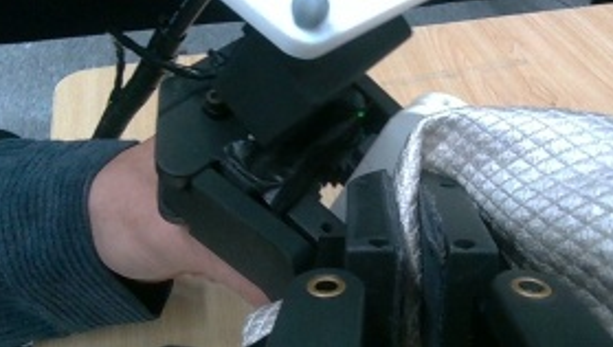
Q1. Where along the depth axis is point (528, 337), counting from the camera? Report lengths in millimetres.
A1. Somewhere near 58mm.

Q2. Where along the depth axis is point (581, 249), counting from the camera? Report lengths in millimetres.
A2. Somewhere near 84mm.

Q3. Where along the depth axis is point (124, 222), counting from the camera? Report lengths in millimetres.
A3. Somewhere near 171mm.

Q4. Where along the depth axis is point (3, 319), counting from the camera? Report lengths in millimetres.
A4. Somewhere near 214mm.

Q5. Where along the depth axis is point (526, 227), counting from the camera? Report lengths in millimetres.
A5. Somewhere near 91mm.

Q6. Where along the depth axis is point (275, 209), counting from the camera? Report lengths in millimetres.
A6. Somewhere near 124mm.

